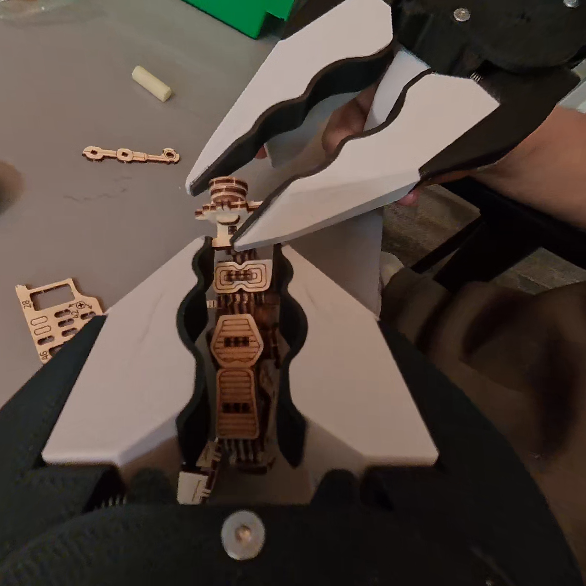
[request] If you stretched a string from the point at (31,480) straight to the point at (295,493), how long would it be? Roughly is fine.
[reply] 13 cm
[request] If you stretched a string from the point at (87,106) straight to the point at (352,354), how long would it be? Roughly is fine.
[reply] 22 cm
[request] If you stretched a string from the point at (218,51) straight to the point at (118,561), how long would it be? Roughly is fine.
[reply] 33 cm
[request] Is the camera more than 10 cm away from the point at (295,493)?
[reply] yes
[request] Depth to the point at (87,106), please. Roughly is fine.
[reply] 20 cm
[request] Report the depth difference of the point at (352,354) with respect to the point at (31,480). Roughly is fine.
[reply] 3 cm
